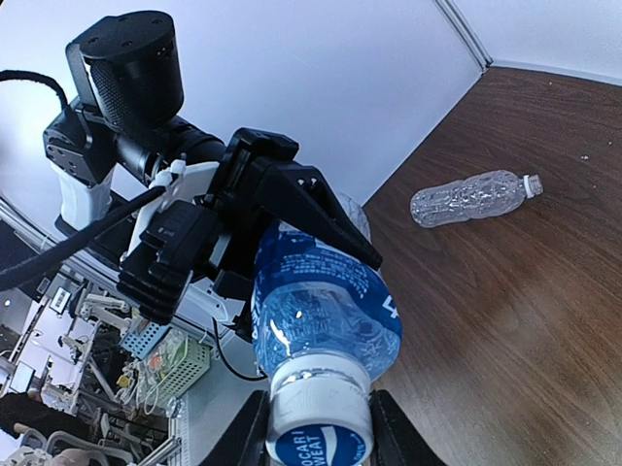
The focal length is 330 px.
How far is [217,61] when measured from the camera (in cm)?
55.6

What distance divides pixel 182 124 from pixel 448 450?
0.419 m

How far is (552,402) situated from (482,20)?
2.363 ft

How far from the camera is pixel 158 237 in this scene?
0.110 m

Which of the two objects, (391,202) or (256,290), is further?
(391,202)

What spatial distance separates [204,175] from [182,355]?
0.757 m

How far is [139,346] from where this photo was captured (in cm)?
80.5

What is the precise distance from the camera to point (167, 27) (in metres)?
0.142

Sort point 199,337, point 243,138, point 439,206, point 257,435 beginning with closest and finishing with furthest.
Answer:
point 257,435 → point 243,138 → point 439,206 → point 199,337

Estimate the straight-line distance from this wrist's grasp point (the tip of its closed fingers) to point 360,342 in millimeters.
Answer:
31

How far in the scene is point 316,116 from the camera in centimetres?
65.5

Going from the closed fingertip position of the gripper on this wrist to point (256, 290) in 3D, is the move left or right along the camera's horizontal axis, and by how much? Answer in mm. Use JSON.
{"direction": "left", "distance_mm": 28}

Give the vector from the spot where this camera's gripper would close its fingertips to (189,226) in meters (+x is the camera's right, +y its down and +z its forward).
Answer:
(-0.052, -0.056, 0.032)

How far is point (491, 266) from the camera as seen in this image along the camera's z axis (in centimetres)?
40.4

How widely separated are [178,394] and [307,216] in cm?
88.3

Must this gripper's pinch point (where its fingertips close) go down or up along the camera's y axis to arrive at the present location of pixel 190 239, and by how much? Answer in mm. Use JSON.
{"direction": "up", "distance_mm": 51}

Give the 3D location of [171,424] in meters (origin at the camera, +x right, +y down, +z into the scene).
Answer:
(-0.419, 0.562, 0.779)

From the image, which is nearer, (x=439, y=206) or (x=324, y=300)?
(x=324, y=300)

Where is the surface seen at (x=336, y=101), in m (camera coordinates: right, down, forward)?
(0.043, -0.270, 0.651)

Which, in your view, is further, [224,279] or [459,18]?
[459,18]

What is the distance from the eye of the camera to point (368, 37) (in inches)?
23.83

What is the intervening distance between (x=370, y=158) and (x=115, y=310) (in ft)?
4.035

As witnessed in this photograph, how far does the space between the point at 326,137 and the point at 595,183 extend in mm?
516

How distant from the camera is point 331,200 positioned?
0.186m

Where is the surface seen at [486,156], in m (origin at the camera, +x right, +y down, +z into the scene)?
(0.297, -0.130, 0.514)

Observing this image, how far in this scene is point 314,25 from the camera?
1.869 ft

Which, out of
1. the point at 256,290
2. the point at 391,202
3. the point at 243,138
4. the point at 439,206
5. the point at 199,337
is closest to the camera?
the point at 256,290
